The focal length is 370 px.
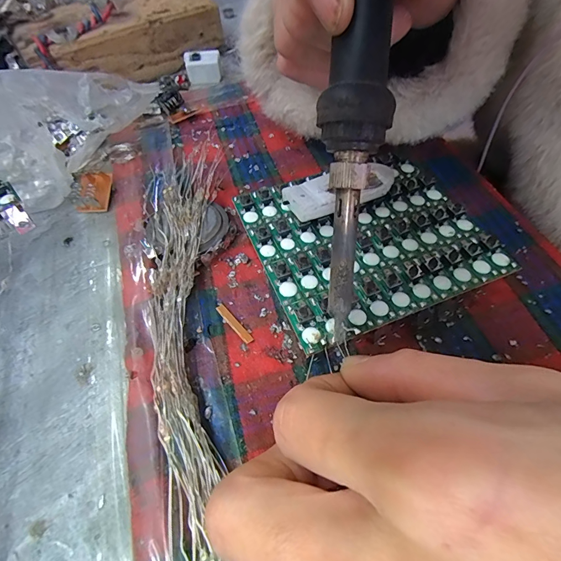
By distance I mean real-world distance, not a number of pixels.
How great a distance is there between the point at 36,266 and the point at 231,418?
0.419ft

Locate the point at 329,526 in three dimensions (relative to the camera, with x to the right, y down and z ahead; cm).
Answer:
(0.9, 4.6, 6.9)

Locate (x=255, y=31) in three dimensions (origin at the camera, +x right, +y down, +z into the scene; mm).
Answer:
(-13, -125, 183)

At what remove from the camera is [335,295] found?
12.7cm

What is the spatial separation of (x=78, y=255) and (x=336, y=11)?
0.519 feet

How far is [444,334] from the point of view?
14.9 cm

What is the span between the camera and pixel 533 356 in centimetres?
14.2

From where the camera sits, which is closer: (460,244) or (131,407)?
(131,407)

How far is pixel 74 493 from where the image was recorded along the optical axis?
0.123 m

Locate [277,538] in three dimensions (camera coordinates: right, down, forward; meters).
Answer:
(-0.001, 0.049, 0.071)

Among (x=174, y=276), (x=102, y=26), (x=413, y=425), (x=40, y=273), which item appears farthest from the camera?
(x=102, y=26)

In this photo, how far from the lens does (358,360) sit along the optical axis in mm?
117

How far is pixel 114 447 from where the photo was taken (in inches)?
5.17

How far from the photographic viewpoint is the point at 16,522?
119mm

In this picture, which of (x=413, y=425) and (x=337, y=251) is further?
(x=337, y=251)

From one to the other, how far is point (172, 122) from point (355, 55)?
0.165 metres

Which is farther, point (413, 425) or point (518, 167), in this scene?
point (518, 167)

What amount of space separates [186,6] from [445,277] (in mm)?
287

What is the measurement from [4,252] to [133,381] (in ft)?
0.300

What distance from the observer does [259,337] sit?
15.1cm

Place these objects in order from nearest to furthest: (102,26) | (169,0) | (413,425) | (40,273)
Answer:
1. (413,425)
2. (40,273)
3. (102,26)
4. (169,0)

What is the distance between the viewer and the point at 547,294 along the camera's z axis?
0.511 feet

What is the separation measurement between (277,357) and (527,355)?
0.315 ft
